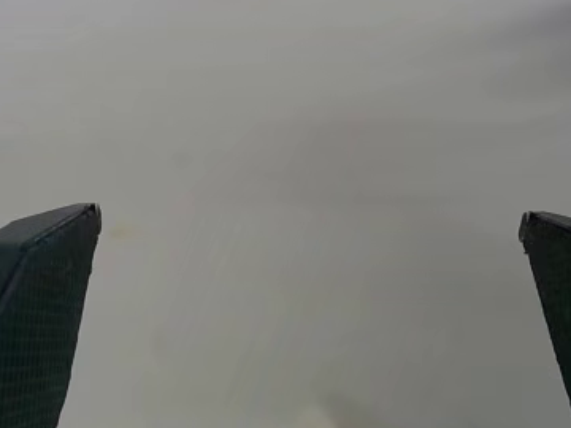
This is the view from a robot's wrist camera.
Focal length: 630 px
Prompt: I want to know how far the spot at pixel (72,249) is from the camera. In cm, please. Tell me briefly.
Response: In camera coordinates, the spot at pixel (72,249) has a depth of 8.8 centimeters.

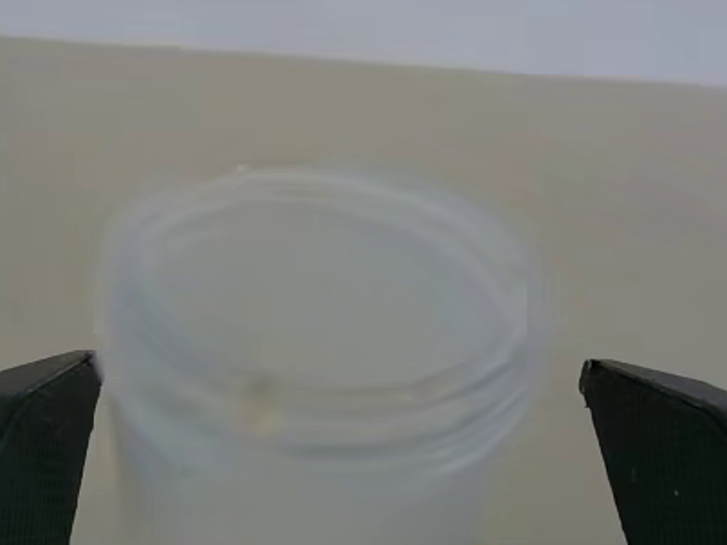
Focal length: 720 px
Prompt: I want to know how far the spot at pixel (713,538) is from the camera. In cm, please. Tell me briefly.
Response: In camera coordinates, the spot at pixel (713,538) has a depth of 7.3 centimeters.

